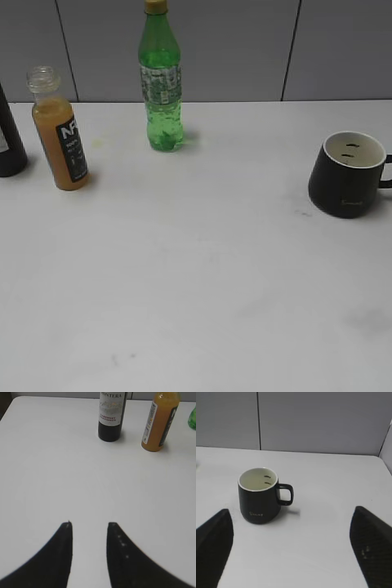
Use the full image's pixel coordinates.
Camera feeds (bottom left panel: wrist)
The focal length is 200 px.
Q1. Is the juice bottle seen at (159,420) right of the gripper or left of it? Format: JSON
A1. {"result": "right"}

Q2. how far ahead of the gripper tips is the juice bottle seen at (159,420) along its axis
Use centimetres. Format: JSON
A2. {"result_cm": 33.1}

